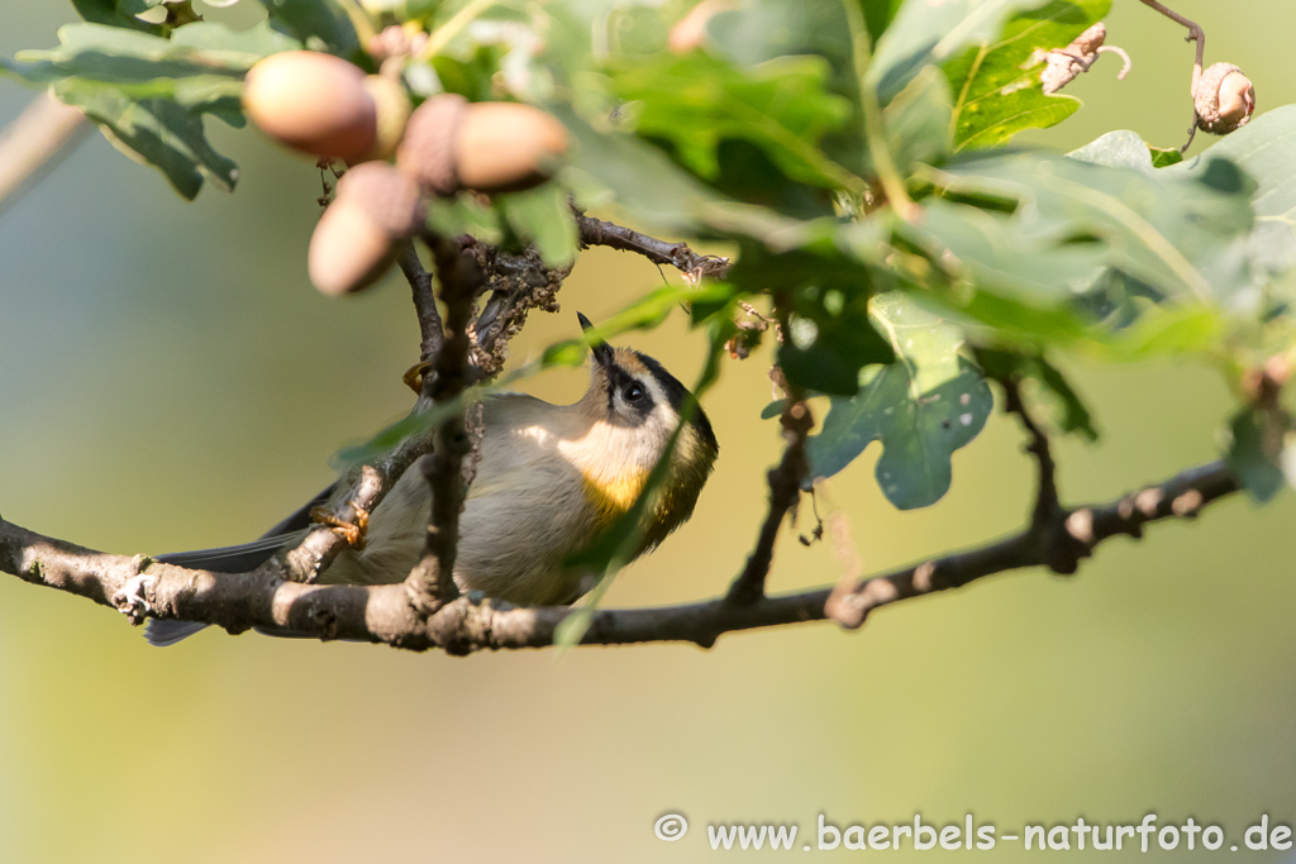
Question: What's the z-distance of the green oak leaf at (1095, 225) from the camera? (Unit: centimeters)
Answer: I'd estimate 21.7cm.

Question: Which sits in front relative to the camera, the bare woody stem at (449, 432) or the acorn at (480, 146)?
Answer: The acorn is closest.

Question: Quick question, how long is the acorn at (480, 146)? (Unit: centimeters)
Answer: 2.2cm, roughly.

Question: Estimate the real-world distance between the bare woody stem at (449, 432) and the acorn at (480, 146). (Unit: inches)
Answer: Roughly 3.1in.

